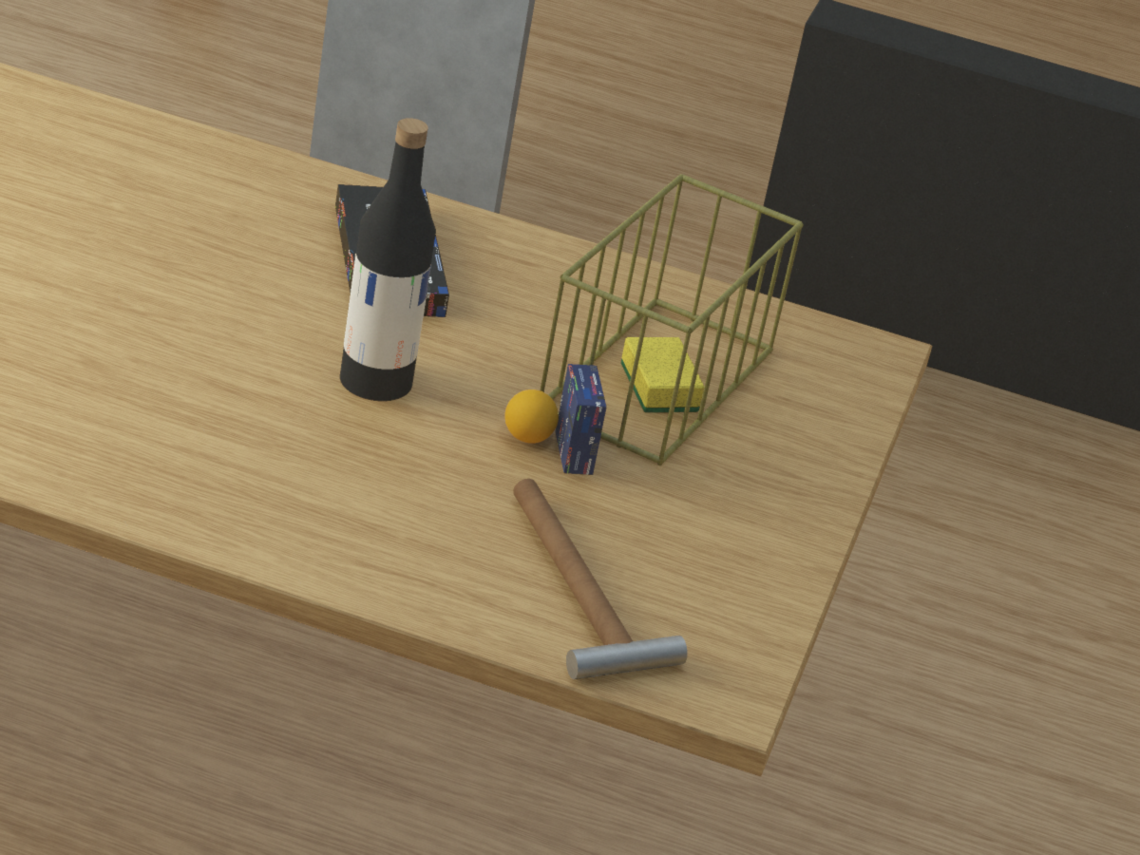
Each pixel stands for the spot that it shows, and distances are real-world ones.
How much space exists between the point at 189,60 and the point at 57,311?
2006 mm

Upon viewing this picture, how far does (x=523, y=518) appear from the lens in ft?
8.67

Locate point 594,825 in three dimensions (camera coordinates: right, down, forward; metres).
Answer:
(0.030, 0.485, 3.296)

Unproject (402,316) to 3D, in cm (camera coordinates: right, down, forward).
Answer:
(-16.9, -11.1, 271.6)

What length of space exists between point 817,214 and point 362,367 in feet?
5.26

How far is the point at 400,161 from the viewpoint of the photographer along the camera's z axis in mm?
2640

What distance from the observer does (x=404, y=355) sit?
2.75 m

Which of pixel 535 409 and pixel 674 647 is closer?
pixel 674 647

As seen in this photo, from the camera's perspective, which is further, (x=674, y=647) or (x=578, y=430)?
(x=578, y=430)

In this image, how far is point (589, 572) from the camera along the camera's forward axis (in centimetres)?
255.0

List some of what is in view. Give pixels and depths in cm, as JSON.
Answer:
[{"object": "hammer", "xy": [594, 602], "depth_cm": 251.3}, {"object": "box", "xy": [580, 419], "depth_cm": 268.0}]

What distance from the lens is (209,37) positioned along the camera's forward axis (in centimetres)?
482.5

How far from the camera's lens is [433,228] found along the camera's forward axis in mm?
2692

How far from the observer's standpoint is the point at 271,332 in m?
2.84

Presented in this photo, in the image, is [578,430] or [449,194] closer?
[578,430]

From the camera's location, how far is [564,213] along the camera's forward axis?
4512mm

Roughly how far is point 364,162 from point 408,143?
5.407 ft

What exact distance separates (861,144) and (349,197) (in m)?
1.30
